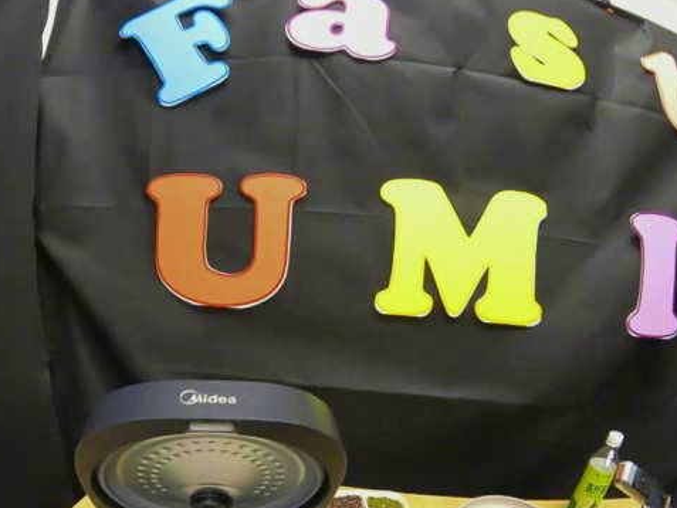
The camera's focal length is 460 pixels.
**Question:** Between the point at (375,378) and the point at (213,47), what's the distance in metres? A rough figure will do. Tell me briefly.
**Answer:** approx 0.82 metres

**Question:** At what distance from the camera does the point at (375,378) appear in metres? A rough figure will do. Answer in a sentence.
**Answer:** I'd say 0.82 metres.

**Question:** Tell me the distance from the camera to the point at (585,250). Report lengths in metres. A rough figure will do. Answer in a sentence.
**Answer:** I'd estimate 0.87 metres.

**Question:** how far away is the point at (21,314) from the camera in this shot
Report lengths in metres. A rough figure will do. Answer in a sentence.
**Answer:** That's 0.74 metres.

**Question:** What depth would a depth sensor at the camera report for the point at (213,47) in metres? A rough figure will do. Answer in a sentence.
**Answer:** It's about 0.85 metres away.

**Question:** Range to the point at (128,301) in metres? A rough figure will do. Tell me briefly.
**Answer:** Roughly 0.82 metres.

**Question:** Tell me the distance from the viewpoint to the point at (493,94). Report lengths in metres. A rough figure will do. Answer in a sentence.
**Answer:** It's 0.86 metres away.

